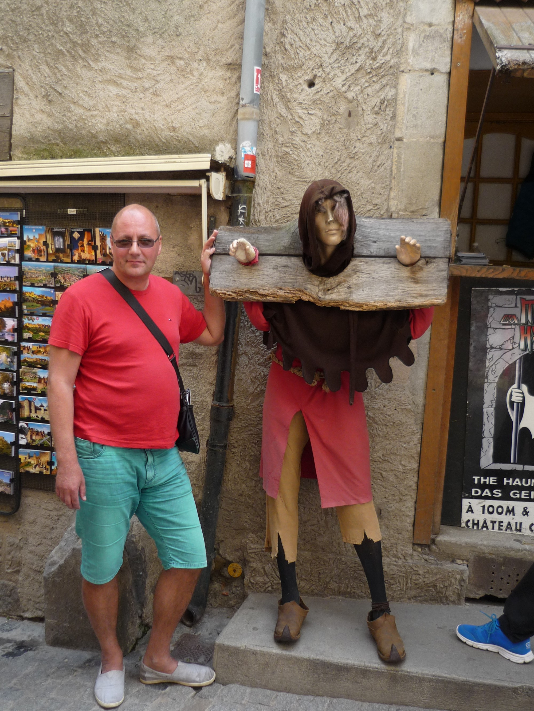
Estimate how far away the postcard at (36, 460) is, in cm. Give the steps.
Edges: (19, 461), (50, 461)
Actual size ~ 19.2 cm
Size in pixels = 50 - 19 = 31 px
Focal length ~ 570 px
Depth = focal length * actual size / size in pixels = 570 * 19.2 / 31 = 353.0 cm
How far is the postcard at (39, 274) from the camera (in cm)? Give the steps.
Edges: (22, 274), (53, 274)
Actual size ~ 18.7 cm
Size in pixels = 53 - 22 = 31 px
Depth = focal length * actual size / size in pixels = 570 * 18.7 / 31 = 343.8 cm
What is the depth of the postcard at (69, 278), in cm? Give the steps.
Edges: (54, 273), (86, 273)
Actual size ~ 18.8 cm
Size in pixels = 86 - 54 = 32 px
Depth = focal length * actual size / size in pixels = 570 * 18.8 / 32 = 334.9 cm
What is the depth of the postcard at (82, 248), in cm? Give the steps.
Edges: (81, 228), (83, 263)
Actual size ~ 20.6 cm
Size in pixels = sqrt((83 - 81)**2 + (263 - 228)**2) = 35 px
Depth = focal length * actual size / size in pixels = 570 * 20.6 / 35 = 335.5 cm
